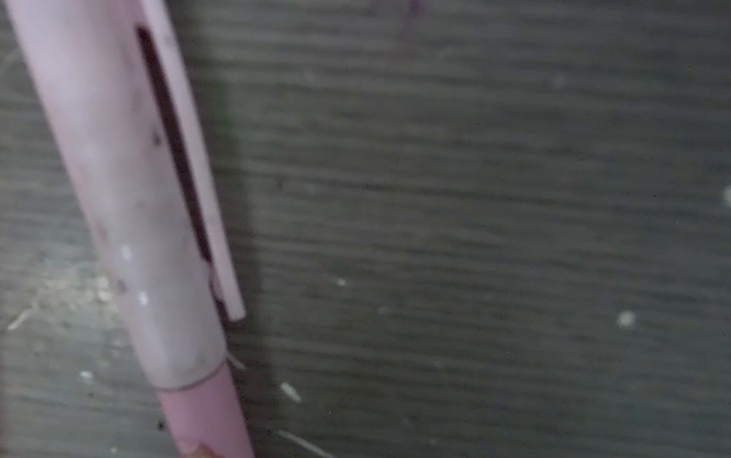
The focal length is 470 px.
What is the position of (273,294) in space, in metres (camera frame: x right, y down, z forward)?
(-0.015, 0.010, 0.072)

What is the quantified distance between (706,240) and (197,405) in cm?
7.4

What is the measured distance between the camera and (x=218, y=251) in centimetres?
6.9

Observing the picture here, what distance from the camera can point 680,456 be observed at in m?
0.09

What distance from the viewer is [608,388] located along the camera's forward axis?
82 mm

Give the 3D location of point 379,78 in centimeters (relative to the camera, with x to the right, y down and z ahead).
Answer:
(0.1, -1.8, 6.5)

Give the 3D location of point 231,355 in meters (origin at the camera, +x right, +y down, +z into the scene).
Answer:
(-0.023, 0.020, 0.074)

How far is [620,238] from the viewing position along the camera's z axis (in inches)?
2.94

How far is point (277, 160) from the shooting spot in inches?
2.63

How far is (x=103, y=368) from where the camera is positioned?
0.238ft

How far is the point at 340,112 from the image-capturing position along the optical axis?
0.07 metres

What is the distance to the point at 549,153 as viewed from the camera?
0.07 meters

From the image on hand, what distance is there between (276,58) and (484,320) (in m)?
0.05

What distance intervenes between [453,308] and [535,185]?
0.065 feet

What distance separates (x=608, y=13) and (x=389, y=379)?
2.12 inches

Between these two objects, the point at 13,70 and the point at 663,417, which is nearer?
the point at 13,70

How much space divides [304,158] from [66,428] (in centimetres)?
6.4

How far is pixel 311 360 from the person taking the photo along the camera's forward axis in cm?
7.6
